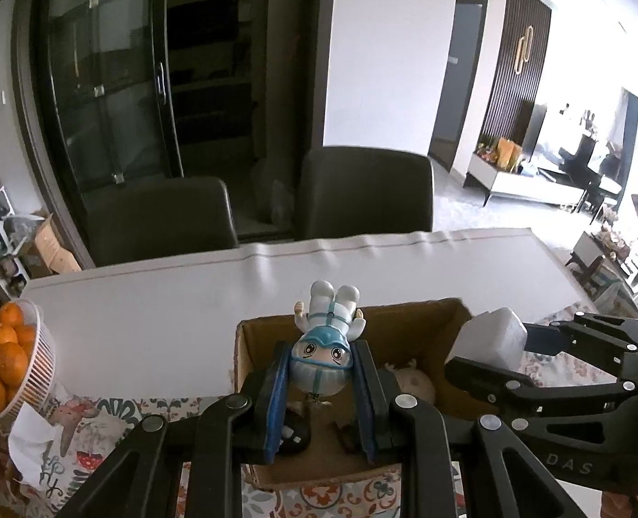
**Question:** Measure how far the spot at pixel [389, 122] and the spot at pixel [332, 132] are from each other. (Unit: feet)
**Answer:** 1.0 feet

**Question:** I want to know how far the spot at pixel [289, 493] is from the camera. (Unit: feet)
**Answer:** 0.8 feet

**Question:** Relative to the spot at pixel [527, 173], how far back does the spot at pixel [557, 204] sit? (Unit: feet)
**Answer:** 1.7 feet

**Question:** Please identify which of the spot at pixel [509, 202] and the spot at pixel [389, 122] is nearest the camera.
**Answer:** The spot at pixel [389, 122]

**Question:** Need depth of the spot at pixel [342, 497] from the camera. (Unit: feet)
**Answer:** 0.8 feet

**Question:** Give me the range from the camera to the spot at pixel [332, 132]. (Unit: feet)
**Answer:** 4.1 feet

